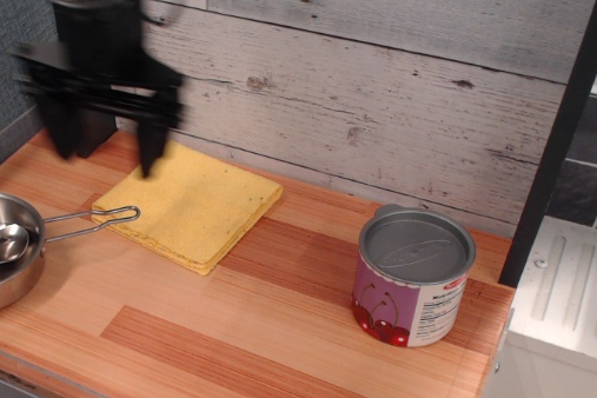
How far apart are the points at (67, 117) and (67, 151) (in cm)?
2.2
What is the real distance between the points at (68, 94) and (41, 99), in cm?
1.5
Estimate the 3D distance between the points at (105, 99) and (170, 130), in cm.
4.3
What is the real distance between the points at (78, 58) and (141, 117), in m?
0.045
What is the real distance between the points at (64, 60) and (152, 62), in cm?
4.7
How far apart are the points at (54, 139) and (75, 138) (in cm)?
2.1
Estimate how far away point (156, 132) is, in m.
0.397
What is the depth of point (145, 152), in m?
0.411
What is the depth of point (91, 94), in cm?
40.5
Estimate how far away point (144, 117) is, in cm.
39.0
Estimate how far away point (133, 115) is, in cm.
39.2
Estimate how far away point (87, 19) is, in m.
0.357
